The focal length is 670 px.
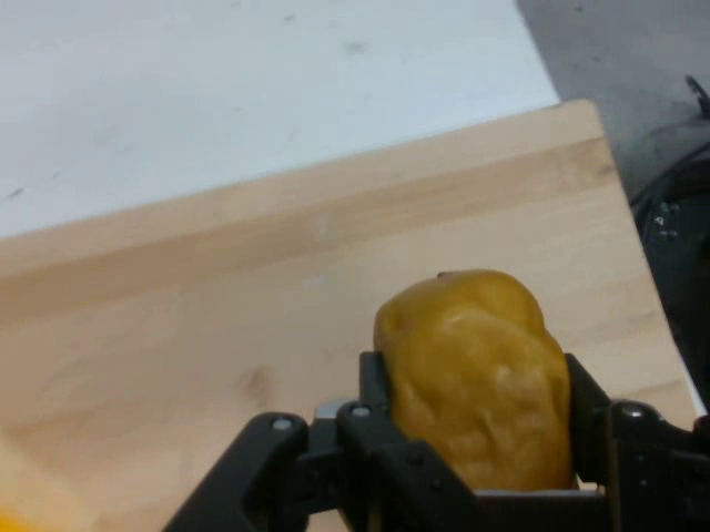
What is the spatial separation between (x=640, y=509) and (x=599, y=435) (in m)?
0.036

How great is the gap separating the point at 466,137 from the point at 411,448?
25.7cm

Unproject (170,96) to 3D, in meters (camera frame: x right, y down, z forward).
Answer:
(-0.099, -0.090, 0.361)

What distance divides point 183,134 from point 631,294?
0.787 ft

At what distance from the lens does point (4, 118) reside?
0.363 m

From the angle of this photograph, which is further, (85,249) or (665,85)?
(665,85)

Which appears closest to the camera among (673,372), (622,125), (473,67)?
(673,372)

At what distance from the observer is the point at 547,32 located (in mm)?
1158

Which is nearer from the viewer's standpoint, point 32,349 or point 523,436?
point 523,436

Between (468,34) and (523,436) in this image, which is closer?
(523,436)

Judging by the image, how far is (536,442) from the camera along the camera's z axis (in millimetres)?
145

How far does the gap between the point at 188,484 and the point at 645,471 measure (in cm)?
24.5

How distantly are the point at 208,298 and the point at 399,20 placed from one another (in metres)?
0.182

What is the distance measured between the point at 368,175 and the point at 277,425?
0.749 feet

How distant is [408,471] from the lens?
0.343ft

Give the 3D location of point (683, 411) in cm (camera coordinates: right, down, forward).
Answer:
(15.1, 6.7, 31.1)

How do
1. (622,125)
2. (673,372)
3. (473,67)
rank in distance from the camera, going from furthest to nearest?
1. (622,125)
2. (473,67)
3. (673,372)

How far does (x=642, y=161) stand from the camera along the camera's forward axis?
109.9cm

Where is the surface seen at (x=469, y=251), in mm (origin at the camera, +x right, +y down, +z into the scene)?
(56, -7, 332)

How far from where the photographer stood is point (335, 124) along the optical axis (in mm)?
353

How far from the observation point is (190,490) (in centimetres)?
31.1

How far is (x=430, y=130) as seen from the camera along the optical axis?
34.9 cm

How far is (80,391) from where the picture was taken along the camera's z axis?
0.323 meters
